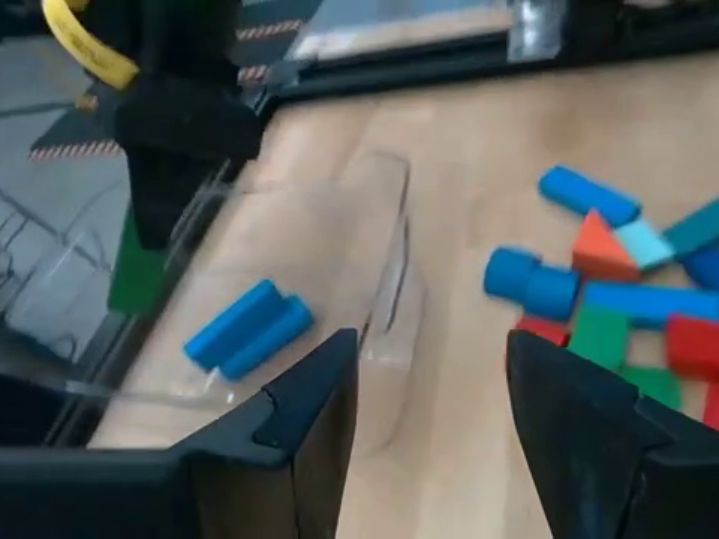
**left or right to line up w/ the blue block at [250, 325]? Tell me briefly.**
Left, judging by the image.

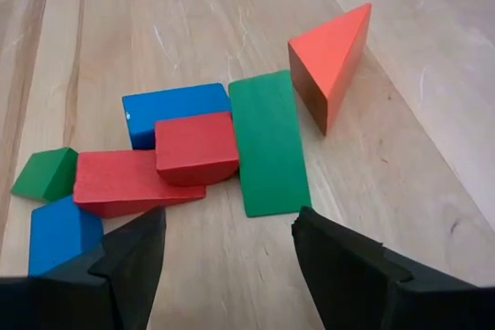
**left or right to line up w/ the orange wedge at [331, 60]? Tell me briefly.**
Right, judging by the image.

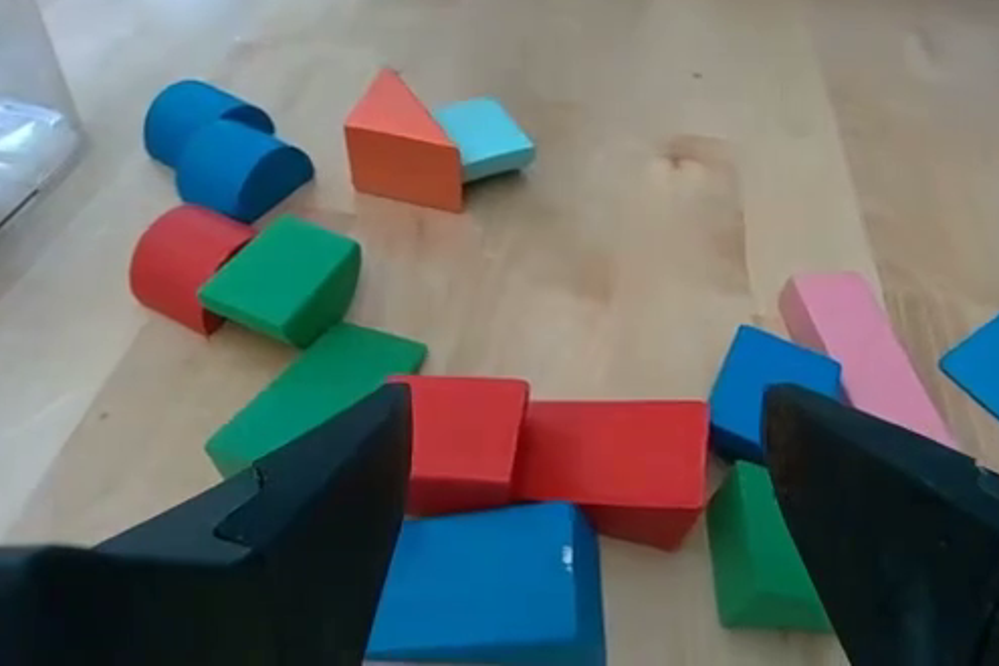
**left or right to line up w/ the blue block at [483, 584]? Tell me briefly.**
Left, judging by the image.

